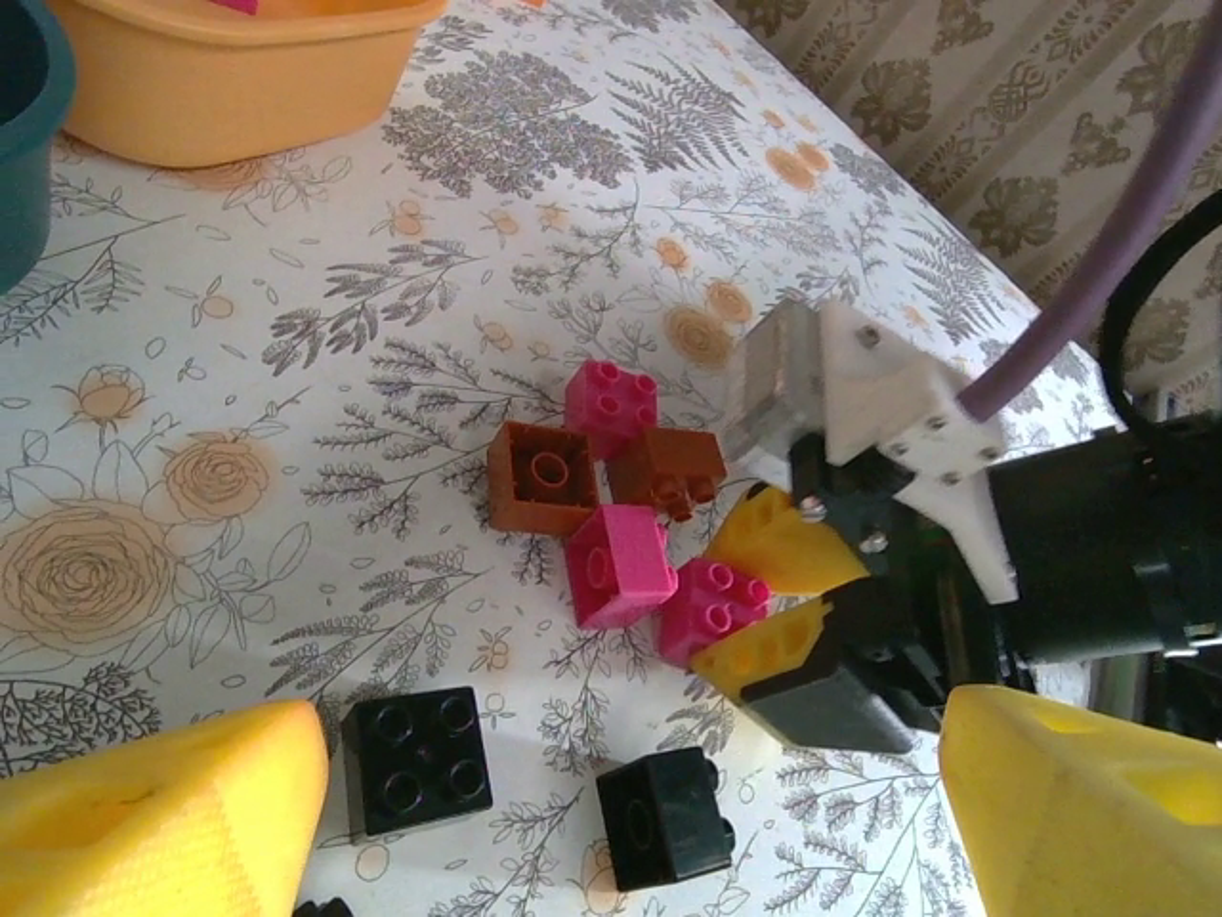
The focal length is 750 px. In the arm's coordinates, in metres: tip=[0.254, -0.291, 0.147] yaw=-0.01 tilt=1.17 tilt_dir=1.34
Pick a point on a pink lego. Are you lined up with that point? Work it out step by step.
Pink lego: at (711, 602)
Where the gripper would land if lowered vertically: (400, 882)
Gap right in the picture ≈ 0.082 m
Gap up in the picture ≈ 0.083 m
Picture right, in the arm's axes = (cos(yaw), sin(yaw)) = (cos(-0.01), sin(-0.01)) = (1.000, -0.010)
Picture up, in the arm's axes = (-sin(yaw), cos(yaw)) = (0.010, 1.000)
Move = gap right × picture right + gap up × picture up = 0.082 × (1.000, -0.010) + 0.083 × (0.010, 1.000) = (0.083, 0.082) m
New position = tip + move = (0.254, -0.291) + (0.083, 0.082) = (0.337, -0.209) m
Distance to move = √(0.083² + 0.082²) = 0.117 m
Lined up (within 0.02 m)? 0.117 ≥ 0.02, so no
